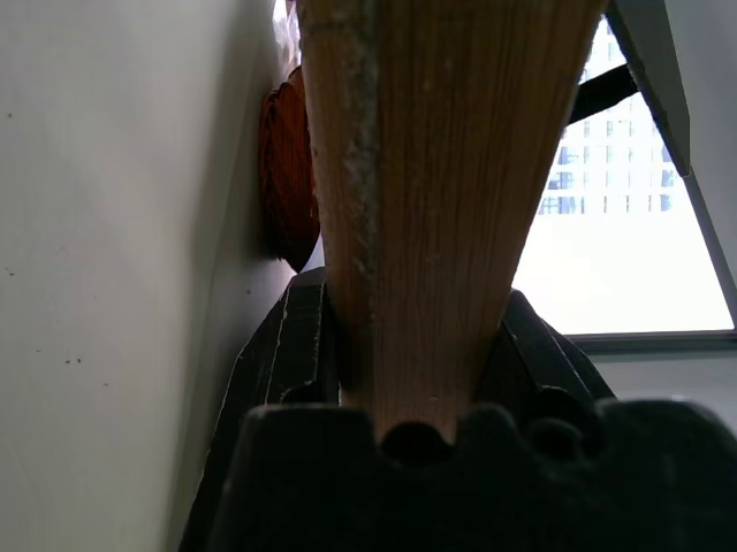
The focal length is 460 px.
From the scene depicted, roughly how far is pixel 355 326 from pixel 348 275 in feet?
0.034

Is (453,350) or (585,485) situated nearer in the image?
(585,485)

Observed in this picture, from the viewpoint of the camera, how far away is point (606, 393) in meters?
0.061

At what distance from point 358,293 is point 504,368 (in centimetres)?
2.6

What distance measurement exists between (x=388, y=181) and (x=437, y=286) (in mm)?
16

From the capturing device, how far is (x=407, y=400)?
0.286 feet

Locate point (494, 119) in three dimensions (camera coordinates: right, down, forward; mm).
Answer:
(18, -21, 61)

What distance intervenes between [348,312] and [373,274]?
10mm

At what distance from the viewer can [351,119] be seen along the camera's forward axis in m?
0.062

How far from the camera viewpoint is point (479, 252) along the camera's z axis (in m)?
0.063

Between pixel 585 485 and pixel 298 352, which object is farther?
pixel 298 352

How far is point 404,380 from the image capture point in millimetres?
82

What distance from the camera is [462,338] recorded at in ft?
0.241

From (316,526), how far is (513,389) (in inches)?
1.36

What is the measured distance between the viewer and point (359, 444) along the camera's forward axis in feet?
0.181

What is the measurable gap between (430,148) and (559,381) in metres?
0.036

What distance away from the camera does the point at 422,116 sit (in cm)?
6.1

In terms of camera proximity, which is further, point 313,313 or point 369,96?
point 313,313

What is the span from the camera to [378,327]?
0.071 meters

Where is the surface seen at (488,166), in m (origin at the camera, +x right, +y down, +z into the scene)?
(0.017, -0.015, 0.063)

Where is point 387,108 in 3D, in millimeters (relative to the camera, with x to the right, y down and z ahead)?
(3, -22, 60)
